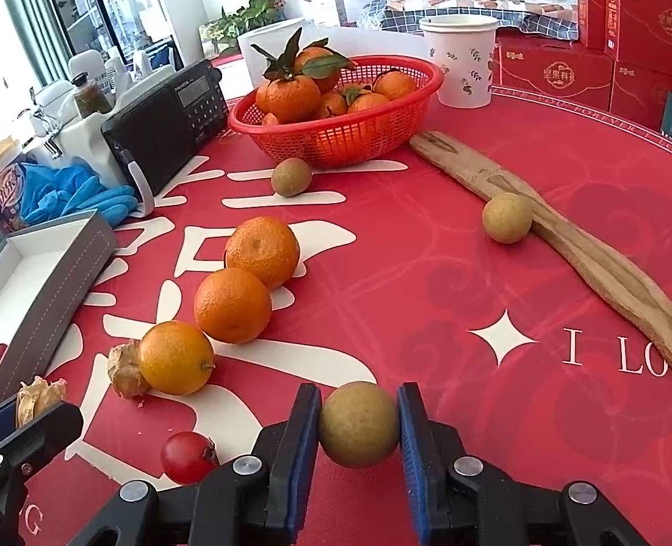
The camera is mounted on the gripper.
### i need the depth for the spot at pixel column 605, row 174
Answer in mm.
about 211 mm

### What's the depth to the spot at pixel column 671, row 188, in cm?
about 18.9 cm

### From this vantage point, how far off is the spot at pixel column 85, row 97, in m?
about 0.265 m

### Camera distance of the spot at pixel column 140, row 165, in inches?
about 11.7 in

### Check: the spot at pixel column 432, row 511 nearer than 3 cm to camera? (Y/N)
N

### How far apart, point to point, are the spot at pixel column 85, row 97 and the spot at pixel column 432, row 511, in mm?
about 386 mm

